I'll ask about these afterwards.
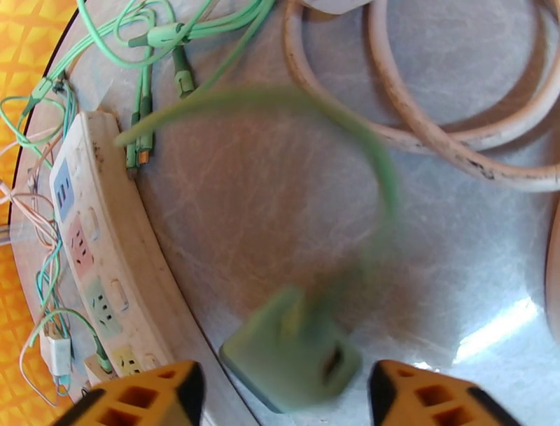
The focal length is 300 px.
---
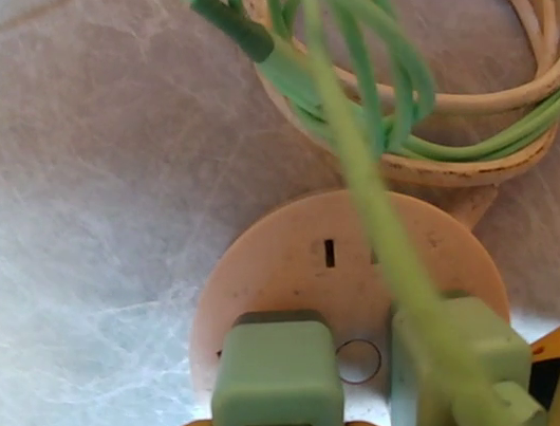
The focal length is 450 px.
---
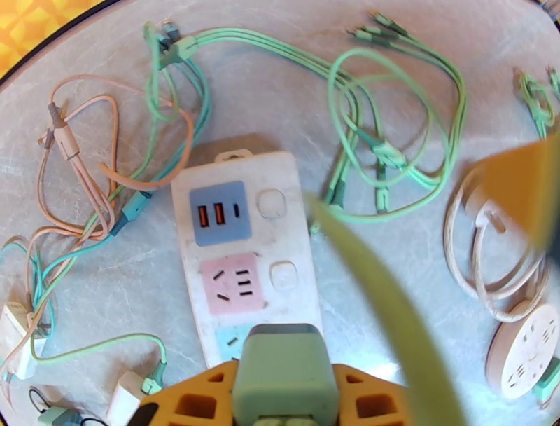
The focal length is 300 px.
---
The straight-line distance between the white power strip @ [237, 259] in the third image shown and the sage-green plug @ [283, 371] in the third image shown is 11cm.
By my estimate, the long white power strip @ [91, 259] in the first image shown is 14cm from the camera.
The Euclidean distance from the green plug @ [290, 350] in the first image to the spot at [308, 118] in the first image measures 9cm.
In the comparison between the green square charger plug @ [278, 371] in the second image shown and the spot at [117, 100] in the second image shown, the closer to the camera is the green square charger plug @ [278, 371] in the second image shown.
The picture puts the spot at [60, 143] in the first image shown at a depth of 21cm.
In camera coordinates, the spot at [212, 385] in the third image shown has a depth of 7cm.
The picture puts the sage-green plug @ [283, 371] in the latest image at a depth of 6cm.
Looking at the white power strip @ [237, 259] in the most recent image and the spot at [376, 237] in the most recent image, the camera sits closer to the white power strip @ [237, 259] in the most recent image.
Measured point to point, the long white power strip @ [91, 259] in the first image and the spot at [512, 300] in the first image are 21cm apart.
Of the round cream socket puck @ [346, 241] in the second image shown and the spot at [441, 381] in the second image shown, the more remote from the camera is the round cream socket puck @ [346, 241] in the second image shown.
